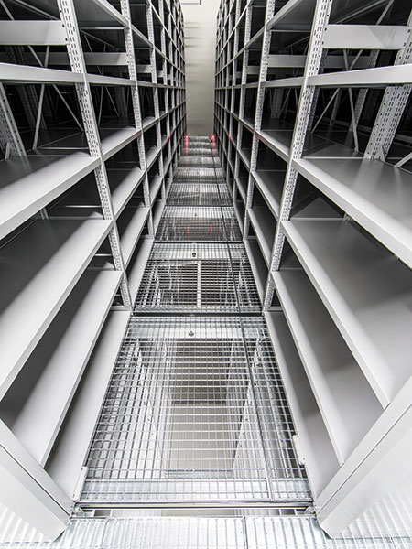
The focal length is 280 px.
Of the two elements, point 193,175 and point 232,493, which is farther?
point 193,175

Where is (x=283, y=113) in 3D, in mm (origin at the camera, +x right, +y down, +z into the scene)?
(910, -1890, 3307)

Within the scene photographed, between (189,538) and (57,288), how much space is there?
106 cm

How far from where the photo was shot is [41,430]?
1004 mm

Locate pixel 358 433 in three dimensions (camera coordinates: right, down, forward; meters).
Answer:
(0.53, 0.55, 0.97)

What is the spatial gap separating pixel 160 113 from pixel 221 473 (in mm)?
3627

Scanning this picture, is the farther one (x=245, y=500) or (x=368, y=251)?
(x=368, y=251)

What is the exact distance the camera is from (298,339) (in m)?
1.34

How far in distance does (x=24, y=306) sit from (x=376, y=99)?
3279 millimetres

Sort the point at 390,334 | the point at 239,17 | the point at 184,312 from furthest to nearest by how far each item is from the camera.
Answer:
the point at 239,17 > the point at 184,312 > the point at 390,334

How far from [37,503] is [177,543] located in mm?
522

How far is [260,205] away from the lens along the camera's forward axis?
8.93ft

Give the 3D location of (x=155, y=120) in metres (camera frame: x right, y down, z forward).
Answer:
(-0.50, -1.53, 2.79)

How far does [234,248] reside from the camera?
108 inches

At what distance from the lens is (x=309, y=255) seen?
131 centimetres

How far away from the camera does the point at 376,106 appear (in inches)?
104

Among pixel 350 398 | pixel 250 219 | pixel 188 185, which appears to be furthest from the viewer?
pixel 188 185

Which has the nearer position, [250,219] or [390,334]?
[390,334]

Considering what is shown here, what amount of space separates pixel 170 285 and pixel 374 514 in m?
1.85

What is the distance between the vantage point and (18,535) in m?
1.03

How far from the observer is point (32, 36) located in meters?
1.15

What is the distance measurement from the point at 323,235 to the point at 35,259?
139 centimetres

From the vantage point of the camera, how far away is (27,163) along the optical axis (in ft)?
4.21
